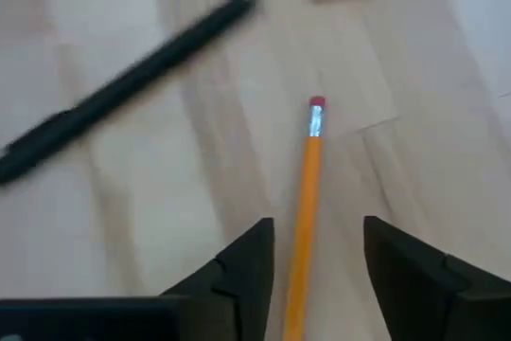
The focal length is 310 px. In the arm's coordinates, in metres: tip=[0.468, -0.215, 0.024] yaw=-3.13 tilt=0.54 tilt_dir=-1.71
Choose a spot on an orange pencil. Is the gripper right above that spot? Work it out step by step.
Orange pencil: pixel (305, 205)
Where the gripper would land: (307, 228)
Offset right in the picture: about -0.001 m
Offset up in the picture: about 0.010 m
Picture right, in the arm's axes = (cos(yaw), sin(yaw)) = (cos(-3.13), sin(-3.13)) = (-1.000, -0.012)
Picture up, in the arm's axes = (-sin(yaw), cos(yaw)) = (0.012, -1.000)
Move = offset right * picture right + offset up * picture up = -0.001 * (-1.000, -0.012) + 0.010 * (0.012, -1.000) = (0.001, -0.010) m
New position = tip + move = (0.468, -0.215) + (0.001, -0.010) = (0.469, -0.225) m
Length of the move = sqrt(0.001^2 + (-0.010)^2) = 0.010 m
Lined up (within 0.02 m)? 0.010 < 0.02, so yes
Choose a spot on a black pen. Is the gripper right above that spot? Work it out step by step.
Black pen: pixel (115, 90)
Where the gripper would land: (307, 228)
Offset right in the picture: about -0.084 m
Offset up in the picture: about 0.060 m
Picture right, in the arm's axes = (cos(yaw), sin(yaw)) = (cos(-3.13), sin(-3.13)) = (-1.000, -0.012)
Picture up, in the arm's axes = (-sin(yaw), cos(yaw)) = (0.012, -1.000)
Move = offset right * picture right + offset up * picture up = -0.084 * (-1.000, -0.012) + 0.060 * (0.012, -1.000) = (0.085, -0.059) m
New position = tip + move = (0.468, -0.215) + (0.085, -0.059) = (0.553, -0.274) m
Length of the move = sqrt(0.085^2 + (-0.059)^2) = 0.103 m
Lined up (within 0.02 m)? 0.103 >= 0.02, so no
